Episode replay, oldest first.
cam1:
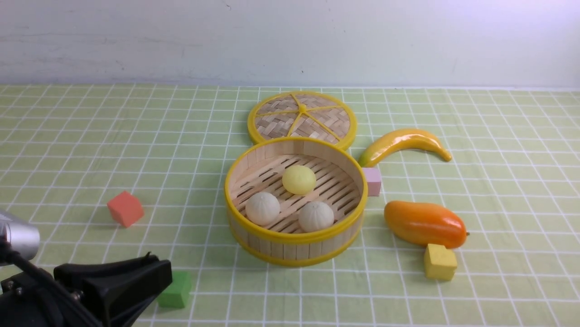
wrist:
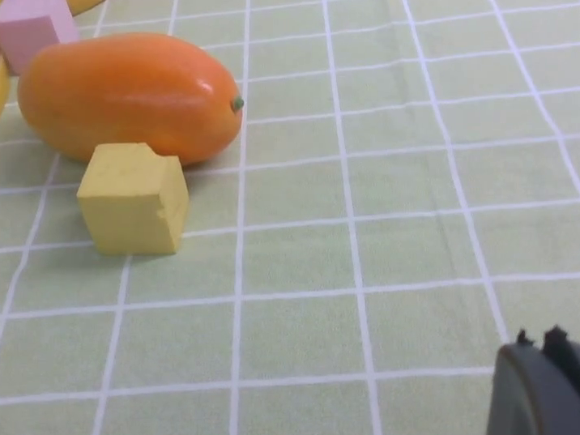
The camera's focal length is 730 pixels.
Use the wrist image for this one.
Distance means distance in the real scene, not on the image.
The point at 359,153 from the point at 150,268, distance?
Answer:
11.4 cm
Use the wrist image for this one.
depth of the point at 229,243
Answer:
31.7 cm
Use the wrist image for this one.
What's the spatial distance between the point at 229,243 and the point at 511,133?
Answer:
14.2 cm
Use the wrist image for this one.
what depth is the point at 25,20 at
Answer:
41.3 cm
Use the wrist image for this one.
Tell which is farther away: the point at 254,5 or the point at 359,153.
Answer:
the point at 254,5
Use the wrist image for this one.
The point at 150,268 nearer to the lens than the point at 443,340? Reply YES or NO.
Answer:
NO
